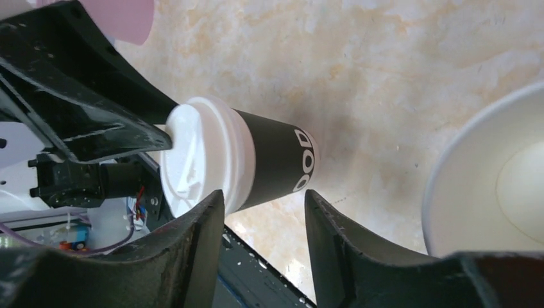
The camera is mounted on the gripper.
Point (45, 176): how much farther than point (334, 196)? 14.5 cm
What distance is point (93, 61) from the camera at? 21.2 cm
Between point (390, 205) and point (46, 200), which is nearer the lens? point (390, 205)
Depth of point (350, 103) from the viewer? 23.6 cm
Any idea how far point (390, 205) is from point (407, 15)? 14.3 cm
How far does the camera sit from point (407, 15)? 20.3 cm
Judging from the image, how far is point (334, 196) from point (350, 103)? 8.2 cm
